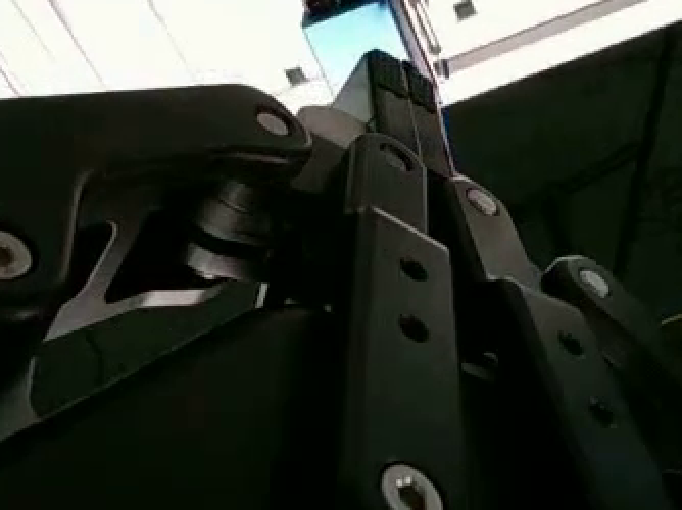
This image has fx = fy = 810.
Q: Which one is farther, camera-wise: the surface at (184, 435) or the surface at (366, 86)? Answer in a sentence.
A: The surface at (366, 86) is the farther one.
Q: the surface at (92, 58) or the surface at (503, 190) nearer to camera
Tell me briefly.
A: Going with the surface at (92, 58).
Q: What's the distance to the surface at (94, 445) from the camera position? Answer in m. Tell me briefly.
A: About 0.067 metres.
Q: How far is the surface at (94, 445) to the surface at (113, 233)? Answer in m. Tell me briefly.
A: Around 0.036 metres.
Q: Less than 0.24 metres between the lens and the surface at (113, 233)? Answer yes or no.
A: yes
